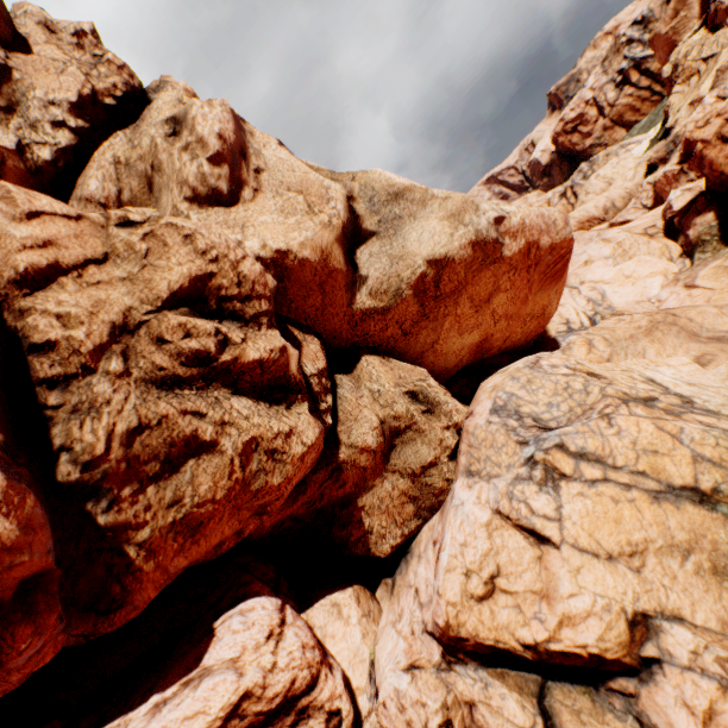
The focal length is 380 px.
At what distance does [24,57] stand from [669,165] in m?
26.8

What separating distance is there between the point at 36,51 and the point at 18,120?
3.14 metres

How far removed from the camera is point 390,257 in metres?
9.95

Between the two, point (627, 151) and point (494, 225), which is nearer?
point (494, 225)

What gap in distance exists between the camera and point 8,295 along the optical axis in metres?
6.17

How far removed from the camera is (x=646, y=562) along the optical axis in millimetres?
6898

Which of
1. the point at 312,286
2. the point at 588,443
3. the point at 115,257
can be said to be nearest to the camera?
the point at 115,257

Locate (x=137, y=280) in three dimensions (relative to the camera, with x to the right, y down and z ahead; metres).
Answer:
(-4.18, -1.55, 7.03)

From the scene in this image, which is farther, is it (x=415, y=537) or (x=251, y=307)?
(x=415, y=537)

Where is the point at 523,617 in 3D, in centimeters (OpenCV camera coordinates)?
(296, 468, 699)

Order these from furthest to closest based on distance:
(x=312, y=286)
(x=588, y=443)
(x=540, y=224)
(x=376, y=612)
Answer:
(x=376, y=612) > (x=540, y=224) > (x=312, y=286) > (x=588, y=443)

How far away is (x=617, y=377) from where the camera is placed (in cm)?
1040

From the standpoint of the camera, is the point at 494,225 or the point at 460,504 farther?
the point at 494,225

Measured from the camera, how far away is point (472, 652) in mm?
7594

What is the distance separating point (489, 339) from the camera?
11893 mm

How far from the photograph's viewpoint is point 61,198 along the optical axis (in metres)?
11.0

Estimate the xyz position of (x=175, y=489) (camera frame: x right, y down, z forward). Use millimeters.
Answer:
(-3574, 2379, 7210)

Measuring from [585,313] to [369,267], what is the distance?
31.0 ft

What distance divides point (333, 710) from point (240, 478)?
19.0 ft

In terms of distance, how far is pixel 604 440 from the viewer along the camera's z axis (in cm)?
804

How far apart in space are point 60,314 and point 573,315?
50.3ft

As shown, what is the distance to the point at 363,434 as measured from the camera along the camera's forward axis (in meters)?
9.87

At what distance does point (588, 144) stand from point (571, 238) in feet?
271
